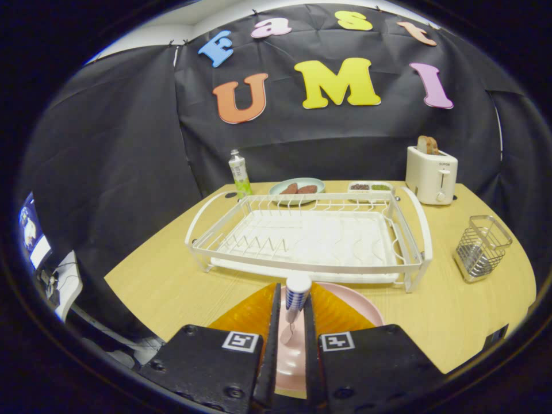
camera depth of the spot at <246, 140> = 88.2 cm.
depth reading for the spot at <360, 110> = 64.1 cm.
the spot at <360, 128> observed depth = 68.0 cm.
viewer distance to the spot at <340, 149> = 75.7 cm.
